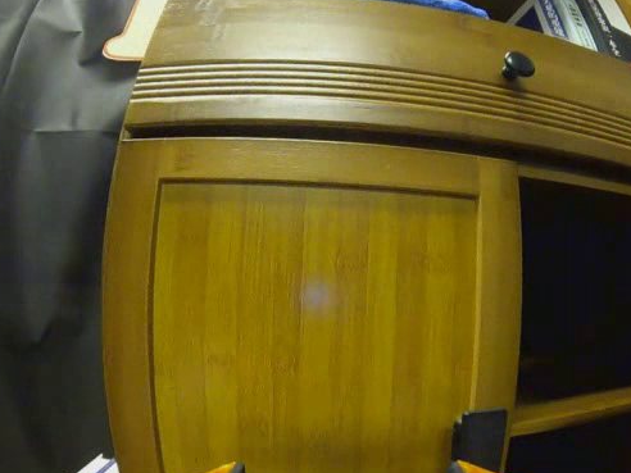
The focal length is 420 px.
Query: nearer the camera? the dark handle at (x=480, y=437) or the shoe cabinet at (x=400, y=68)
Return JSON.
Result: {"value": "dark handle"}
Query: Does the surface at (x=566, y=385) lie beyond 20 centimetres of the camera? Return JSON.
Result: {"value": true}
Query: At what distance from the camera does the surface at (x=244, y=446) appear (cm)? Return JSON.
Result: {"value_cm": 23.2}
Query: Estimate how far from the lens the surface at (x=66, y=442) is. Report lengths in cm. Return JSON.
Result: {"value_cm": 52.5}
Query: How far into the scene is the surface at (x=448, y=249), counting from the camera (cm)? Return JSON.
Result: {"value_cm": 26.5}
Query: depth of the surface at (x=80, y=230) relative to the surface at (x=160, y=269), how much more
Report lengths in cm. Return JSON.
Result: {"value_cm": 33.8}
